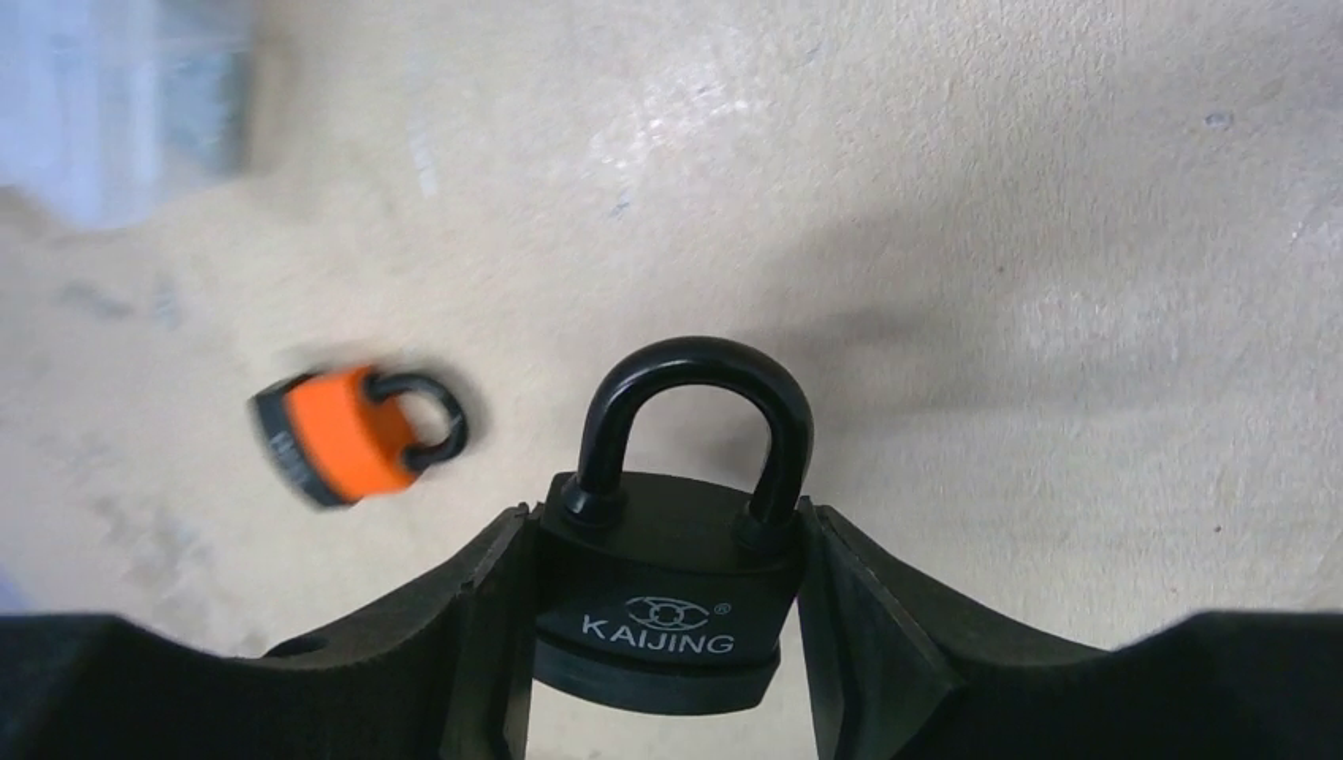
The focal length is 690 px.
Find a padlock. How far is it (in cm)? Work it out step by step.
Pixel: (669, 553)
Opposite edges: (535, 516), (798, 533)
Apparent size = √((798 - 535)² + (533 - 516)²) = 264 px
Actual size ≈ 5.1 cm
Distance from the camera = focal length × actual size / apparent size = 690 × 5.1 / 264 = 13.3 cm
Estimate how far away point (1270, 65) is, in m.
0.11
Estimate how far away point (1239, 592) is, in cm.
15.8
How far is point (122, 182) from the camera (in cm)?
16.4
